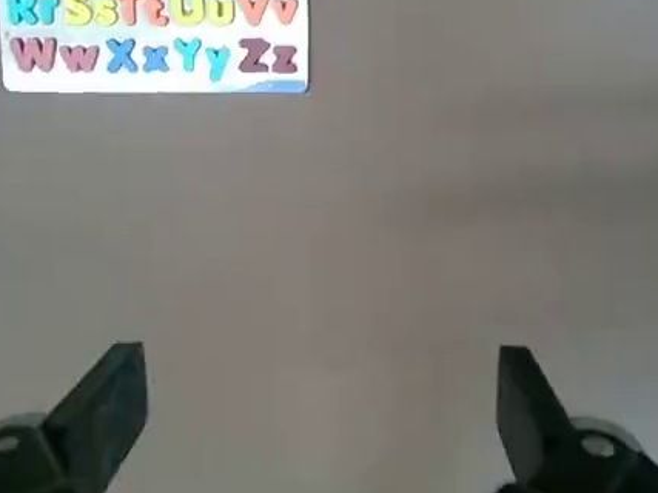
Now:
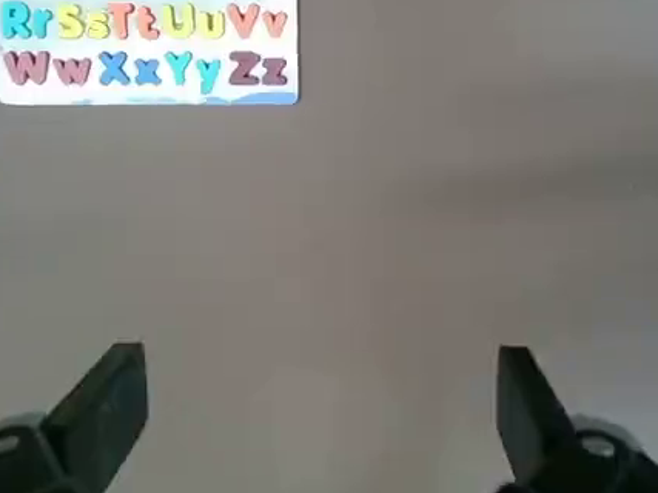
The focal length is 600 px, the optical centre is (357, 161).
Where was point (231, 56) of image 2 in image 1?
[241, 43]
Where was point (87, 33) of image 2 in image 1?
[95, 19]
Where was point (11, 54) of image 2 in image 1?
[17, 40]
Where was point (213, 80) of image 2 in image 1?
[222, 68]
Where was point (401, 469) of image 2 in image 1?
[410, 465]
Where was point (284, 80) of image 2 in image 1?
[294, 68]
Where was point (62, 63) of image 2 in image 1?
[69, 50]
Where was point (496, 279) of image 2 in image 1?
[508, 272]
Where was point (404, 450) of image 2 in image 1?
[413, 446]
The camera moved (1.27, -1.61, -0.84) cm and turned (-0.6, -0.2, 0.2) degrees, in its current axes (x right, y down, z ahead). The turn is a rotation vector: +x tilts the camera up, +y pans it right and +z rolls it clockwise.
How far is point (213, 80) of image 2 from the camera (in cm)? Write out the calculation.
Same point in image 1: (222, 68)
Lens distortion: small
Without the rotation = (222, 68) rotated by (0.6, 0.2, -0.2) degrees = (224, 62)
Parallax in y = 62 - 80 = -18 px
Pixels from centre = 62 - 161 = -99 px
Depth = (focal length * move down - pixels from centre * move ahead) / parallax = (600 * (-1.61) - (-99) * (-0.84)) / (-18) = (-966 - 83.16) / (-18) = -1049.16 / (-18) = 58.3 cm
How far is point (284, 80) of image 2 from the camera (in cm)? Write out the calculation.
Same point in image 1: (294, 68)
Lens distortion: small
Without the rotation = (294, 68) rotated by (0.6, 0.2, -0.2) degrees = (296, 62)
Parallax in y = 62 - 80 = -18 px
Pixels from centre = 62 - 161 = -99 px
Depth = (focal length * move down - pixels from centre * move ahead) / parallax = (600 * (-1.61) - (-99) * (-0.84)) / (-18) = (-966 - 83.16) / (-18) = -1049.16 / (-18) = 58.3 cm
